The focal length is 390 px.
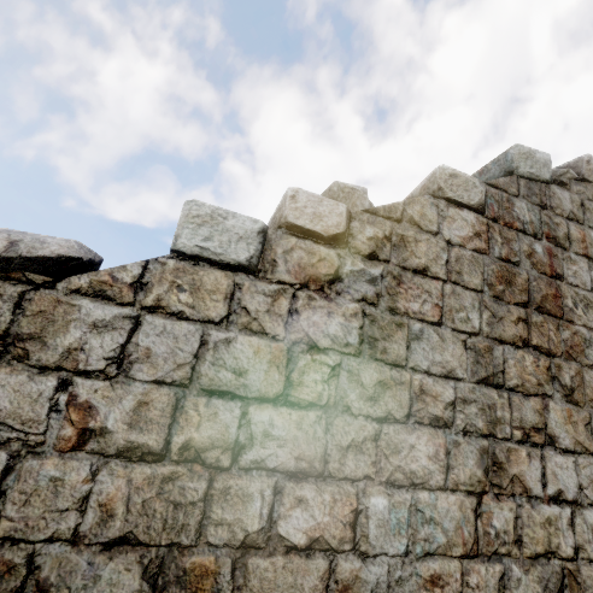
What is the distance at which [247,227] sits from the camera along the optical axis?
3191 mm

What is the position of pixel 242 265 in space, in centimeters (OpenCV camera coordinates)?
(-41, -25, 310)

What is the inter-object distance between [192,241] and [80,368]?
1.14 meters

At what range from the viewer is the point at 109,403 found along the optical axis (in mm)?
2576

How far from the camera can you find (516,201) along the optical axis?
4.51m

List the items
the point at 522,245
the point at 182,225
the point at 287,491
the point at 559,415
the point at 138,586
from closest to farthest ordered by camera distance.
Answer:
the point at 138,586
the point at 287,491
the point at 182,225
the point at 559,415
the point at 522,245

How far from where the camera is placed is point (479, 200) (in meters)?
4.24

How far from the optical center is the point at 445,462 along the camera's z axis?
3.24 m

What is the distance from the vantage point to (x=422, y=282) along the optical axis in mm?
3691

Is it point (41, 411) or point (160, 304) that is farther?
point (160, 304)

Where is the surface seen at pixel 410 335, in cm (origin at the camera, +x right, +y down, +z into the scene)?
(105, 36, 348)

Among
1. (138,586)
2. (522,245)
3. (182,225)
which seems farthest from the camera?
(522,245)

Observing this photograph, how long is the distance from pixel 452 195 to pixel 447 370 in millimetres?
1933

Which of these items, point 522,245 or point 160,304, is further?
point 522,245

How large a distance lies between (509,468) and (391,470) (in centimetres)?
127

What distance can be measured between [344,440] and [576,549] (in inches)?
101

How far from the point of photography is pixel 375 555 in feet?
9.32

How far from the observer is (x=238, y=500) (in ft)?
8.70

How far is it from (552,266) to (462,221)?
53.6 inches

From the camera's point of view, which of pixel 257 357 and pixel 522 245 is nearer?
pixel 257 357

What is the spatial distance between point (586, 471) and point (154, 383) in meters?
4.17

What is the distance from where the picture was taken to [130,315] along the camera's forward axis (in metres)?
2.77

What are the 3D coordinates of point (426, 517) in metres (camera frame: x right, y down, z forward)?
(1.05, 1.77, 3.05)
